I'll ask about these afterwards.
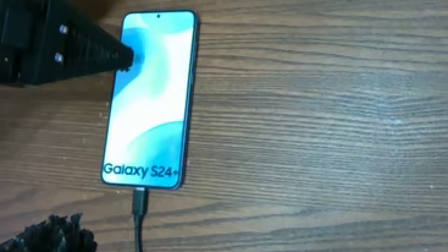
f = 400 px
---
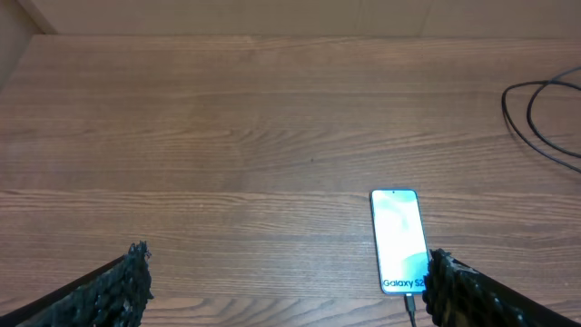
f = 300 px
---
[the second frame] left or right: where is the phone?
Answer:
right
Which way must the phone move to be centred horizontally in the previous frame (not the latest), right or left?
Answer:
right
